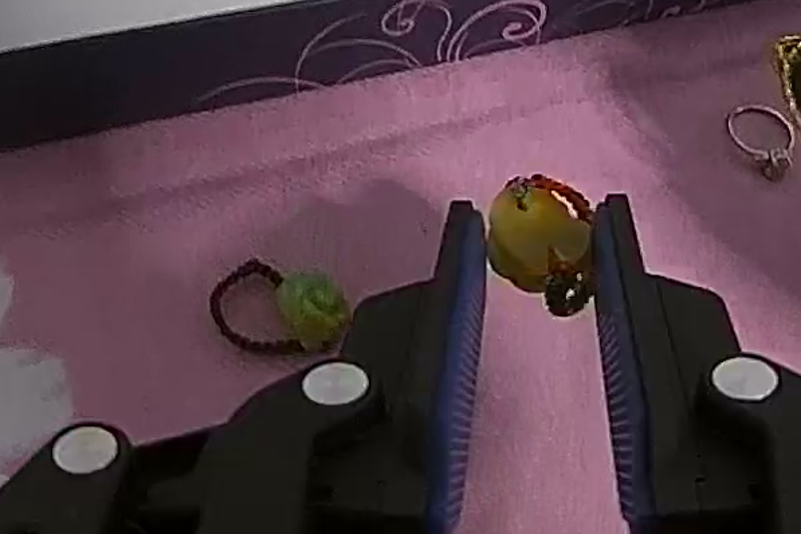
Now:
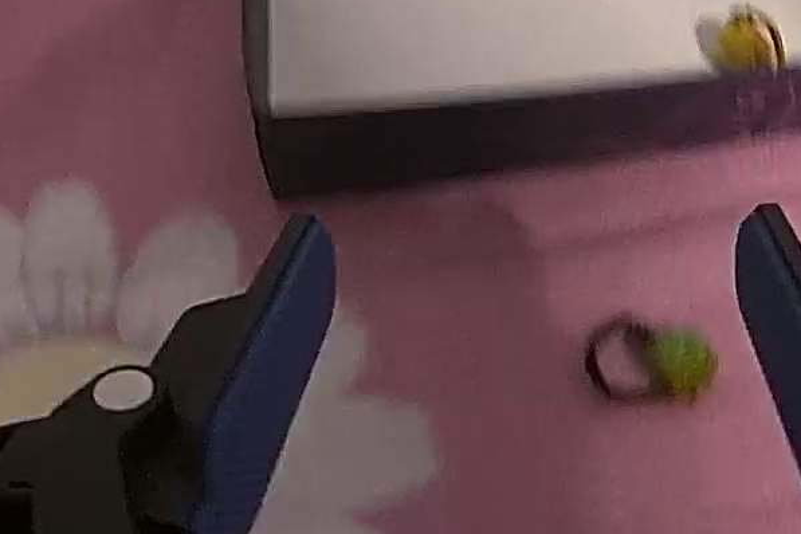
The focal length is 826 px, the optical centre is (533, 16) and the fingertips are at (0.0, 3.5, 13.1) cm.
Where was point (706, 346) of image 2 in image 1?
[335, 288]
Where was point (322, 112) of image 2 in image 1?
out of view
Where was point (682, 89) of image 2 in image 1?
[332, 10]
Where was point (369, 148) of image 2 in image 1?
out of view
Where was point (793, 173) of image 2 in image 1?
[470, 97]
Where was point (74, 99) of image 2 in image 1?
out of view
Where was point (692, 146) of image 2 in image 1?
[361, 75]
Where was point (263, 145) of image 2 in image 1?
out of view
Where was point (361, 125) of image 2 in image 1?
out of view
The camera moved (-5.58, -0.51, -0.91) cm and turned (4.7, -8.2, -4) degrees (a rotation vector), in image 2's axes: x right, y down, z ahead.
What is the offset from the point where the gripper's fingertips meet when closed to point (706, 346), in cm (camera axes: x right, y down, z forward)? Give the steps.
In image 1: (335, 288)
Lens distortion: too large to triangulate
Depth by eye ~ 15.9 cm
Right of the camera ~ 3.6 cm
Down from the camera ~ 6.9 cm
From the fingertips = (right, down, depth) - fingertips = (3.6, 6.9, 15.9) - (0.0, 3.5, 13.1) = (3.6, 3.4, 2.8) cm
Between the fingers? no
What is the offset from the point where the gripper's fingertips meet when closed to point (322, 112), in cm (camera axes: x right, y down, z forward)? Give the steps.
In image 1: out of view, so can't triangulate
Depth by eye ~ 16.0 cm
Right of the camera = (x - centre x) * depth / focal length = (322 - 533) * 16.0 / 826 = -4.1 cm
Down from the camera = (y - centre y) * depth / focal length = (112 - 16) * 16.0 / 826 = 1.9 cm
From the fingertips = (right, down, depth) - fingertips = (-4.1, 1.9, 16.0) - (0.0, 3.5, 13.1) = (-4.1, -1.6, 2.9) cm
Between the fingers? no
